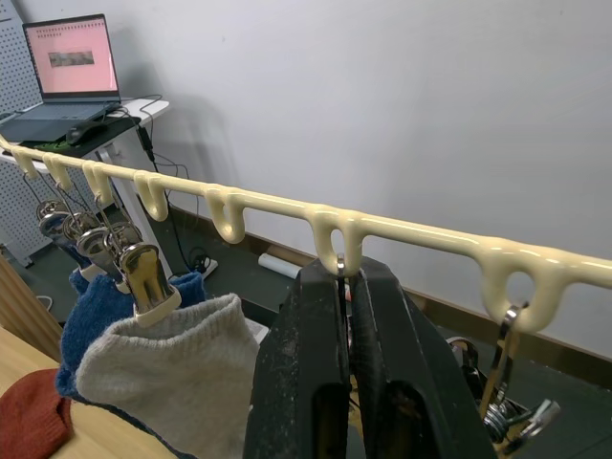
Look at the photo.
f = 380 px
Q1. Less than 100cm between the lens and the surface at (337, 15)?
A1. yes

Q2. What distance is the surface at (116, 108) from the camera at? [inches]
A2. approx. 42.8in

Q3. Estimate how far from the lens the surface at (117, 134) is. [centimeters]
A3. approx. 94.5cm

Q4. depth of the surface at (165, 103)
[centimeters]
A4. approx. 107.4cm

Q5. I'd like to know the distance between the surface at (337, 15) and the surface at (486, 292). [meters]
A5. approx. 0.844m

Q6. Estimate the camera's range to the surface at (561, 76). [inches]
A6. approx. 25.9in

